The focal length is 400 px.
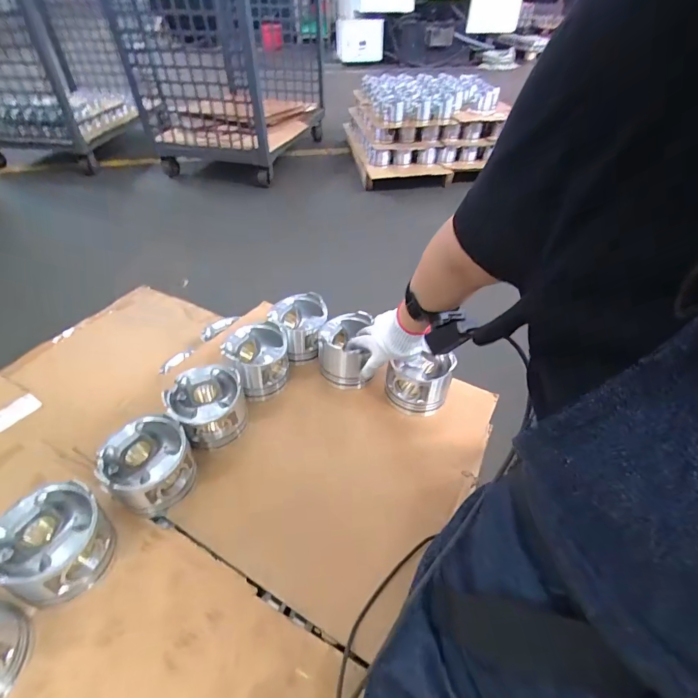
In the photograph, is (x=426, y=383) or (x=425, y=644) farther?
(x=426, y=383)

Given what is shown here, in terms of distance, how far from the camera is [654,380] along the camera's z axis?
13.6 cm

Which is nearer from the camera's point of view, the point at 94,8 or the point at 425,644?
the point at 425,644

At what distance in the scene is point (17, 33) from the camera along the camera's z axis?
1.607 meters

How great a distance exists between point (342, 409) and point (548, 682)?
0.525 meters

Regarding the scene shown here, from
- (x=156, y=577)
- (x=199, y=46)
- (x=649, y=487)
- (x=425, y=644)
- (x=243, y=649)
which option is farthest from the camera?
(x=199, y=46)

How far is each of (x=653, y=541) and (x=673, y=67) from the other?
0.740 feet

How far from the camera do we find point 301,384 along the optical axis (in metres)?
0.752

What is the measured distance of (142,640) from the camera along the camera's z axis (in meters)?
0.448

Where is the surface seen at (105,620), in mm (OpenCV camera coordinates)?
(-282, 314, 461)

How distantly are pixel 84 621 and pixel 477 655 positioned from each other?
1.479 feet

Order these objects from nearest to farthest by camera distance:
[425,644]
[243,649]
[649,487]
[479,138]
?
[649,487], [425,644], [243,649], [479,138]

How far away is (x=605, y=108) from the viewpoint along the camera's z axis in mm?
220

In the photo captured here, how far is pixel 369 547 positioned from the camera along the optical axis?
537 mm

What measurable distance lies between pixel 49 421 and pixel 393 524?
2.275ft

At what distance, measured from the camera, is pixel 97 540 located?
46.4cm

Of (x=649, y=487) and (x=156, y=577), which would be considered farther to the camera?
(x=156, y=577)

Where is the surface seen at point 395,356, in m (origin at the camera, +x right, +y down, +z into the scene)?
(0.074, 0.013, 0.635)

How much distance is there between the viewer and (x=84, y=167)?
217.6 centimetres

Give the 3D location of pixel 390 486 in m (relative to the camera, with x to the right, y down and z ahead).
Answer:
(0.064, 0.210, 0.610)

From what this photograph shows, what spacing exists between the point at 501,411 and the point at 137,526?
619mm

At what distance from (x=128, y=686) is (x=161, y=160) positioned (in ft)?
7.848

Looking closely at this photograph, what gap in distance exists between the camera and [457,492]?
23.09 inches
